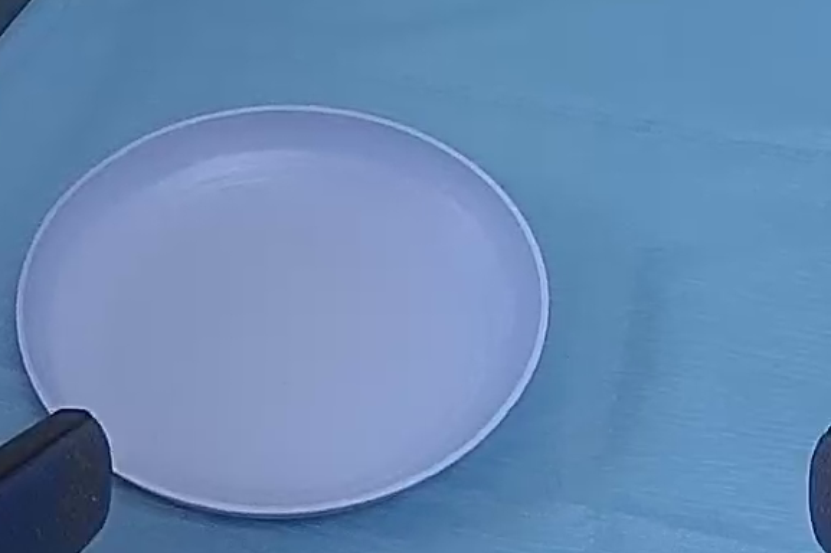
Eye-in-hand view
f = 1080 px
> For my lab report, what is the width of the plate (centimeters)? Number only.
19.8
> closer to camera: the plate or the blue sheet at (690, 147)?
plate
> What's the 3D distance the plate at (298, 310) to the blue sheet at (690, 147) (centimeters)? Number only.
20.3
